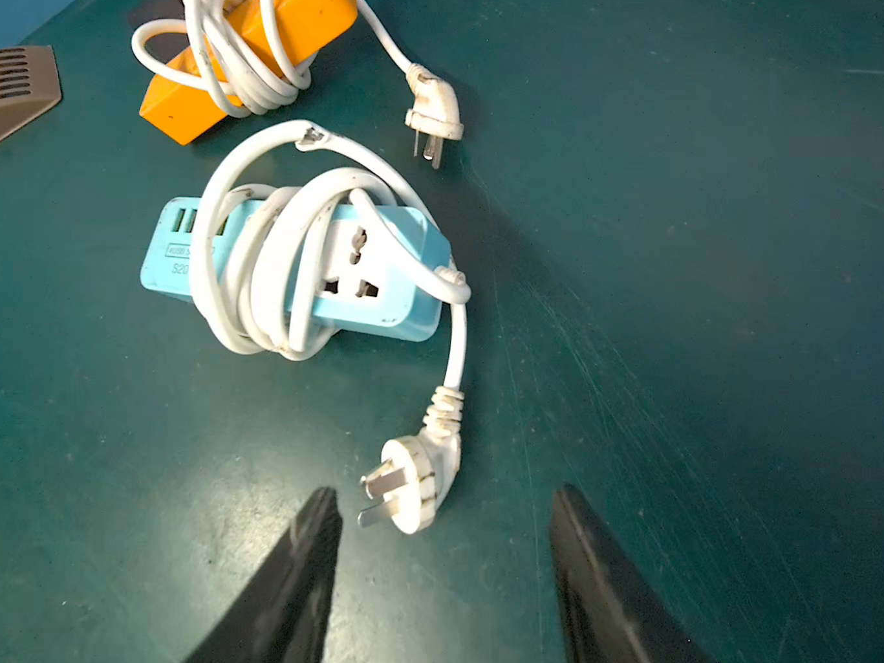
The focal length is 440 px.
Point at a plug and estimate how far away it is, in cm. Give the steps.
Position in the image: (434, 112)
Endpoints: (405, 121), (457, 108)
Size in pixels = sqrt((457 - 405)^2 + (121 - 108)^2) = 54 px
Physical size: about 3.2 cm
Depth = focal length * physical size / size in pixels = 440 * 3.2 / 54 = 26.1 cm
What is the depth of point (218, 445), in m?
0.234
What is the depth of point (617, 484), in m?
0.189
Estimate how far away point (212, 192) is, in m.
0.184
